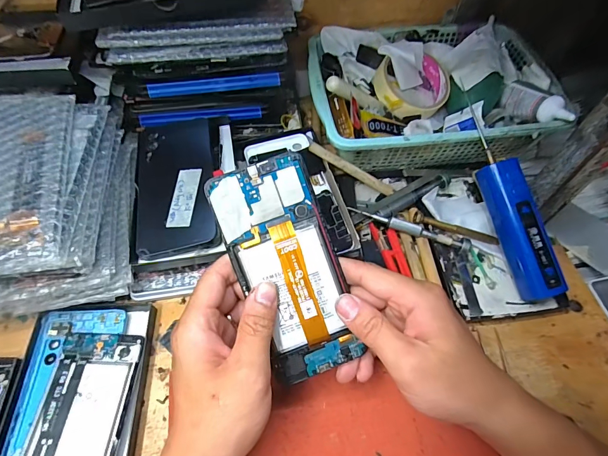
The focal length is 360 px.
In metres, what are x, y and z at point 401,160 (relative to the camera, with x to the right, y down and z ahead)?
(0.109, -0.075, 0.407)

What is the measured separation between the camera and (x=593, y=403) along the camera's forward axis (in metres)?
0.30

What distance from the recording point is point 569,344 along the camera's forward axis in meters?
0.33

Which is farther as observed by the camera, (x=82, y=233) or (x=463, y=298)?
(x=463, y=298)

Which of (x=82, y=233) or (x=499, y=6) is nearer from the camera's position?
(x=82, y=233)

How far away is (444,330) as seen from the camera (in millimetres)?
231

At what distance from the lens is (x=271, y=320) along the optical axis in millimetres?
250

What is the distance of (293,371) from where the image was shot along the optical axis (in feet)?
0.88

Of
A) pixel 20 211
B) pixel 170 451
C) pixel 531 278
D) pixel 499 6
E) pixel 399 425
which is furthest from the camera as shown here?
pixel 499 6

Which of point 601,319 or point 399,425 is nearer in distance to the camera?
point 399,425

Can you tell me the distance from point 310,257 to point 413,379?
0.342 feet

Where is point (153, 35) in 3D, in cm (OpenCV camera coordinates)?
(-13.8, -17.6, 33.3)

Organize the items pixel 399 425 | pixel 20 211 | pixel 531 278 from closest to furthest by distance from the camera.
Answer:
pixel 20 211
pixel 399 425
pixel 531 278

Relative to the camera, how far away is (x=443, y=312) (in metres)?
0.24

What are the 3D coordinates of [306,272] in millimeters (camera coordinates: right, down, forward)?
(2, 32, 265)

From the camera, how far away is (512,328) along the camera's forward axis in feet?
1.11

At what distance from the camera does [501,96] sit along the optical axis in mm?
429

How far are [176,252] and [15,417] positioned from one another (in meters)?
0.18

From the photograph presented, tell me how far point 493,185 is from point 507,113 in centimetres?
13.7

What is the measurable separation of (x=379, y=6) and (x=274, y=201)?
0.31m

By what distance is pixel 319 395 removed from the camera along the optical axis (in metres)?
0.30

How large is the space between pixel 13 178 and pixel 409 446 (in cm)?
37.1
